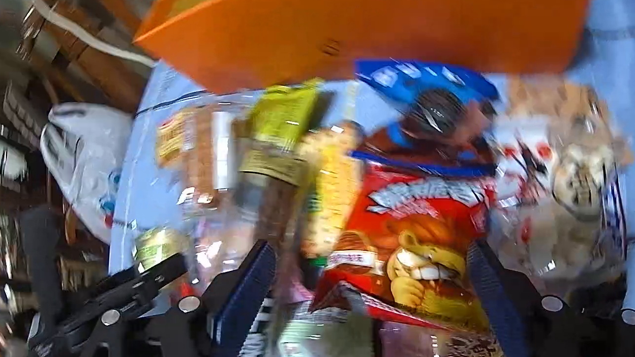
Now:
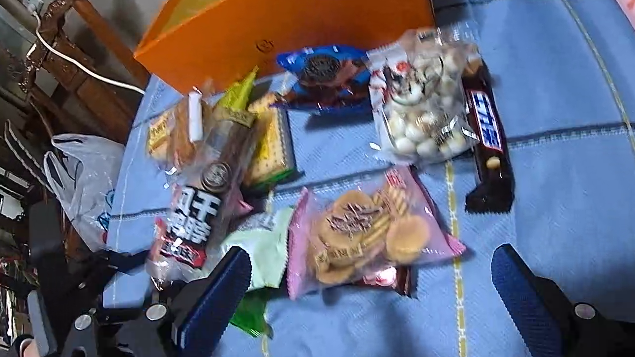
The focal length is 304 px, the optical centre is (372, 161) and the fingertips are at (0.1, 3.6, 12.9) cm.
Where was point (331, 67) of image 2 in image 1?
[453, 115]
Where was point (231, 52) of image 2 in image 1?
[277, 46]
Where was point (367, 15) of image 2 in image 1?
[491, 37]
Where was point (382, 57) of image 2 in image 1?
[517, 130]
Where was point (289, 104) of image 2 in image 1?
[380, 154]
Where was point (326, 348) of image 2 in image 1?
out of view
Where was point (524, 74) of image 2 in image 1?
out of view
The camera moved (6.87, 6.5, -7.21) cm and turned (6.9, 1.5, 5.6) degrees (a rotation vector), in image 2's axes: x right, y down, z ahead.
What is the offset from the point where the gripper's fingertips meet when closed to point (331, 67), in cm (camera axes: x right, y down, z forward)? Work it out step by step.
Same point in image 1: (453, 115)
Lens distortion: small
Corrected for the turn = (453, 115) rotated by (-6.9, -1.5, -5.6) degrees = (441, 145)
Parallax in x = 441 - 331 = 110 px
Pixels from centre = 441 - 372 = 69 px
Depth = (focal length * move right - pixels from centre * move ahead) / parallax = (304 * 6.87 - 69 * (-7.21)) / 110 = (2088.48 - (-497.49)) / 110 = 2585.97 / 110 = 23.5 cm
Right of the camera ≈ -3.3 cm
Down from the camera ≈ -7.6 cm
From the fingertips = (right, down, depth) - fingertips = (-3.3, -7.6, 23.5) - (0.1, 3.6, 12.9) = (-3.4, -11.2, 10.6) cm
Between the fingers? no
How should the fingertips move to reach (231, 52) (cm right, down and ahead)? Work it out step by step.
Same point in image 1: (277, 46)
Lens distortion: too large to triangulate
Depth ≈ 28.1 cm
Right of the camera ≈ -14.9 cm
Down from the camera ≈ -11.5 cm
From the fingertips = (right, down, depth) - fingertips = (-14.9, -11.5, 28.1) - (0.1, 3.6, 12.9) = (-15.0, -15.1, 15.2) cm
Between the fingers? no
